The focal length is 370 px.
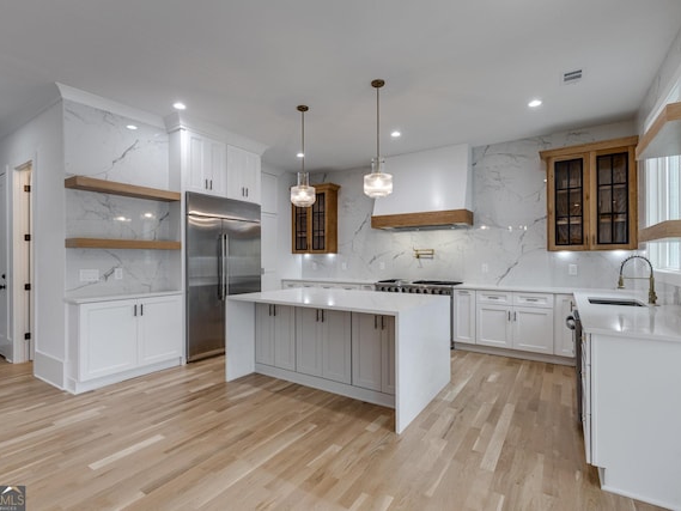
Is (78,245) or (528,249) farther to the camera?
(528,249)

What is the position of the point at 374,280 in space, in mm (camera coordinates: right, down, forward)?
(553, 417, 6150)

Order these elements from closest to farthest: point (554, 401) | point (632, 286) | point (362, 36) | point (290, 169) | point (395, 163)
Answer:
point (362, 36)
point (554, 401)
point (632, 286)
point (395, 163)
point (290, 169)

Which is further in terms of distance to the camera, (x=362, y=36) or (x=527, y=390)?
(x=527, y=390)

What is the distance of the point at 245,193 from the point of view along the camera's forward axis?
501 centimetres

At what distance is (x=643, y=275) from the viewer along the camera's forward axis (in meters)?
4.09

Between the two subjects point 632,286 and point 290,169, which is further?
point 290,169

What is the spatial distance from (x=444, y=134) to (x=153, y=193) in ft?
11.5

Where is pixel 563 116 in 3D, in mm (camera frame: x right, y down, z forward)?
(2465, -1541, 4145)

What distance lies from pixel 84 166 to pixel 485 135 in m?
4.58

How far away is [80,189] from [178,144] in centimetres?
114

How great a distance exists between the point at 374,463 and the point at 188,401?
175 centimetres

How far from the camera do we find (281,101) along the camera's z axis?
370cm

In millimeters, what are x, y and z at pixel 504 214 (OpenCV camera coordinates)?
(2226, -554, 5065)

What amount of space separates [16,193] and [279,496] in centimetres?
472

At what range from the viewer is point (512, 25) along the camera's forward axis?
2.52 m

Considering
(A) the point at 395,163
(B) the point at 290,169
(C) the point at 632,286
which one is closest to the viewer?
(C) the point at 632,286

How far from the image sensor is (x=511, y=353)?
14.9 feet

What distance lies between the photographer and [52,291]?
361 centimetres

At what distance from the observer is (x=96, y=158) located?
368cm

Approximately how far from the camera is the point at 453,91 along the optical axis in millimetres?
3512

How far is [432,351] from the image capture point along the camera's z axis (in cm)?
316

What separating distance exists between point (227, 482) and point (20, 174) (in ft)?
14.8
